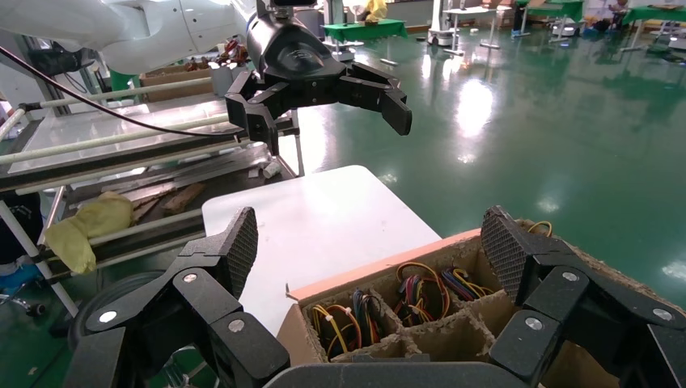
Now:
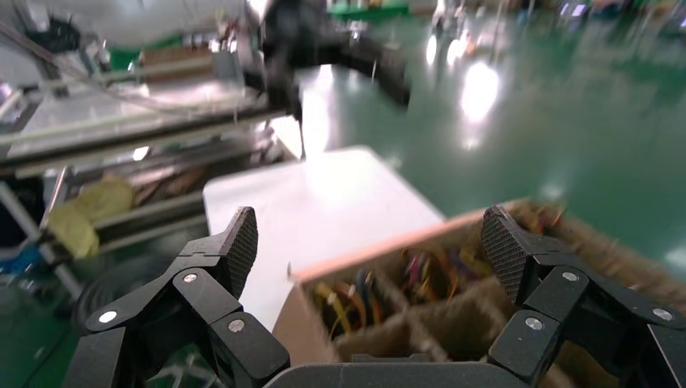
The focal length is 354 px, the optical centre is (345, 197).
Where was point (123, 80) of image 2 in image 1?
[123, 98]
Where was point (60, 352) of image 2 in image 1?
[53, 371]
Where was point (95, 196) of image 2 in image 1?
[93, 212]
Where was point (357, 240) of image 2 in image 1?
[354, 257]
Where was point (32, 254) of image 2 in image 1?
[29, 269]
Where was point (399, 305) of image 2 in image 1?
[394, 323]
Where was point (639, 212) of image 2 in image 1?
[633, 227]
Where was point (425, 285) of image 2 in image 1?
[419, 305]
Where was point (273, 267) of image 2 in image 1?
[272, 288]
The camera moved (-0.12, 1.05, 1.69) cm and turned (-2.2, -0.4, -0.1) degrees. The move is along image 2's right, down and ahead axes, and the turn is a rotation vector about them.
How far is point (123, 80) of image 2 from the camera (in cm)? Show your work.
Match in image 1: (123, 98)
Lens distortion: small
With the camera's turn undone = (123, 98) rotated by (2.2, 0.4, 0.1) degrees = (124, 83)
Parallax in y = 83 − 80 = 3 px, too small to triangulate
Estimated depth ≈ 182.3 cm
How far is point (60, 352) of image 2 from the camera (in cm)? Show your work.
Match in image 1: (53, 371)
Lens distortion: small
With the camera's turn undone = (53, 371) rotated by (2.2, 0.4, 0.1) degrees = (62, 353)
Parallax in x = 62 − 60 = 2 px, too small to triangulate
Estimated depth ≈ 145.5 cm
